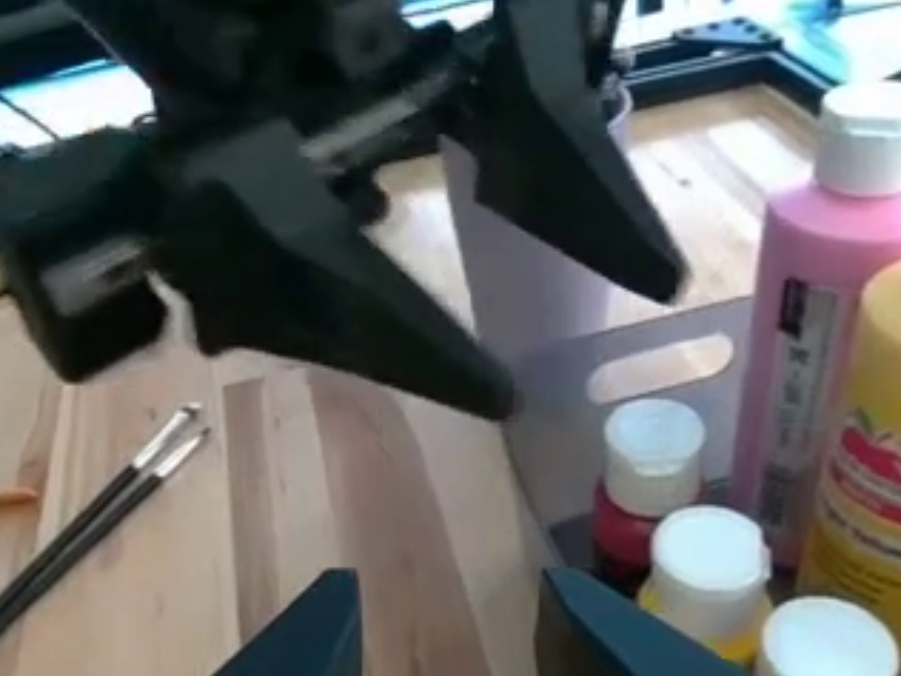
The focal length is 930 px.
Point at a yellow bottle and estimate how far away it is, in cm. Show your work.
Location: (702, 594)
Edge pixels: (651, 561), (766, 597)
Span in pixels = sqrt((766 - 651)^2 + (597 - 561)^2) = 121 px
Physical span ≈ 2.7 cm
Depth = focal length * physical span / span in pixels = 930 * 2.7 / 121 = 20.8 cm
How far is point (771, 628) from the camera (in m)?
0.199
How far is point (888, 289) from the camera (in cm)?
22.3
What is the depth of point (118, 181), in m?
0.178
